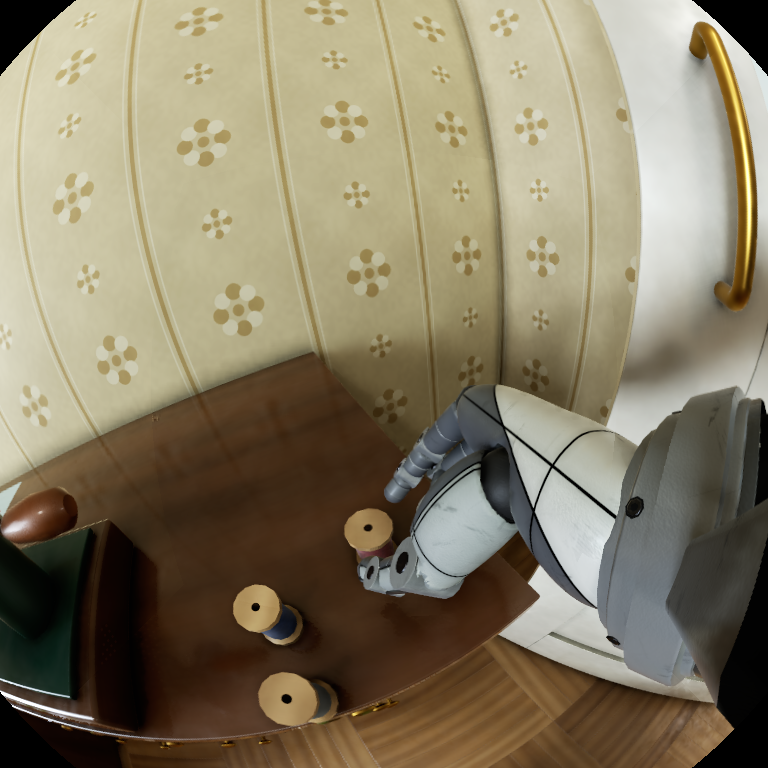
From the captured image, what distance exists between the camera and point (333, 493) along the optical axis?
10.09 inches

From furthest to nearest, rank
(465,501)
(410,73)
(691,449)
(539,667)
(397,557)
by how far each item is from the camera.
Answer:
1. (539,667)
2. (410,73)
3. (397,557)
4. (465,501)
5. (691,449)

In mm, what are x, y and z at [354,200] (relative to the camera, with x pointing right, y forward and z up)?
(-55, 482, 344)

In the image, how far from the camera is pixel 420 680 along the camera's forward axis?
4.38 inches

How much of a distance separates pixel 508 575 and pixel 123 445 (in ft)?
1.86

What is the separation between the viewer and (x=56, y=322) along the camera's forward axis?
289 mm

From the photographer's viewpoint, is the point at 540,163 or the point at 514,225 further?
the point at 514,225

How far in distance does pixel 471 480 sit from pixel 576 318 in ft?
2.15

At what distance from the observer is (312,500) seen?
25.1cm

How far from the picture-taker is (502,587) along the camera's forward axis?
0.514 feet

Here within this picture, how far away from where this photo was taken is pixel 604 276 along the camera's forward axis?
458 mm

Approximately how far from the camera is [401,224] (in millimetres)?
544

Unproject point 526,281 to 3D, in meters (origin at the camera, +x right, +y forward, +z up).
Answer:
(0.357, 0.655, 0.257)

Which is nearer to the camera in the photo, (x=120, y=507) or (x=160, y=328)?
(x=120, y=507)

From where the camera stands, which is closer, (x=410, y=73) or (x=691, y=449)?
(x=691, y=449)

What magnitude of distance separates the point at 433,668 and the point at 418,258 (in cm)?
64.8

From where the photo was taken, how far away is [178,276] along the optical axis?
1.294 ft

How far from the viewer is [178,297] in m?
0.41

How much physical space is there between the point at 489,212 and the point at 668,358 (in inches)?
24.75

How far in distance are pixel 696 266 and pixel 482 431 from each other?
7.95 inches

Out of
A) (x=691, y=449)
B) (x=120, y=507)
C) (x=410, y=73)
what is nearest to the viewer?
(x=691, y=449)

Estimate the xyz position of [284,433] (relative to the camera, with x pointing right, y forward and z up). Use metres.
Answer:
(-0.122, 0.346, -0.061)

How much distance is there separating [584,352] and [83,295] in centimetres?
102.0
